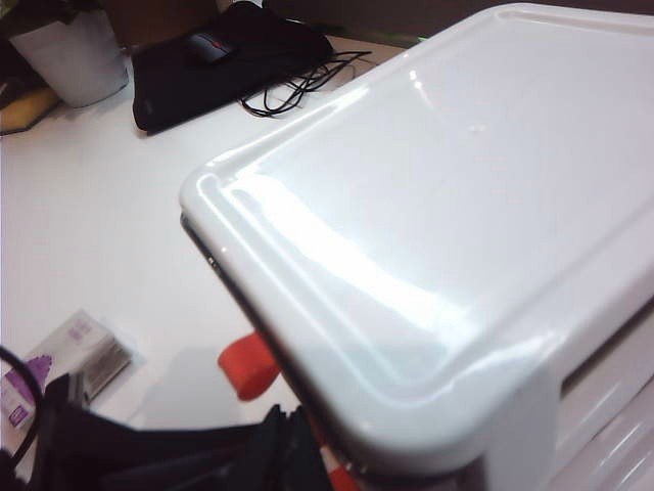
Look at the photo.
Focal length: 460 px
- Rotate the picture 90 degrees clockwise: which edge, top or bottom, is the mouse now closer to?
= top
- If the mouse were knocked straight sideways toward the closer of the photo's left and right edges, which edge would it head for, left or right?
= left
